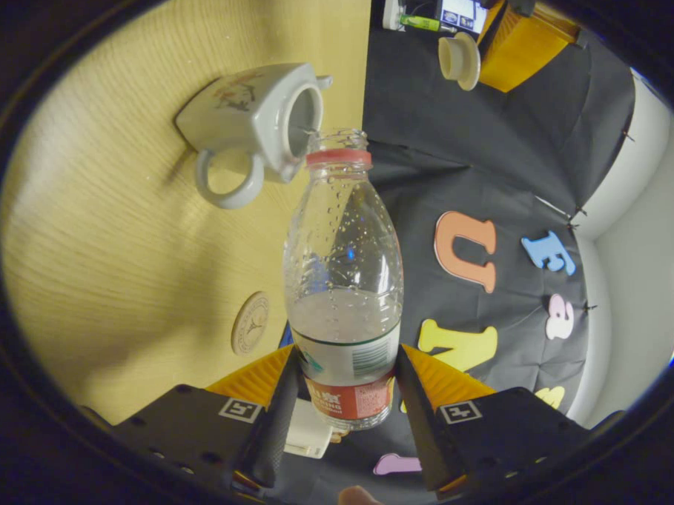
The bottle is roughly 0.06m across.
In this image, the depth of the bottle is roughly 0.10m.
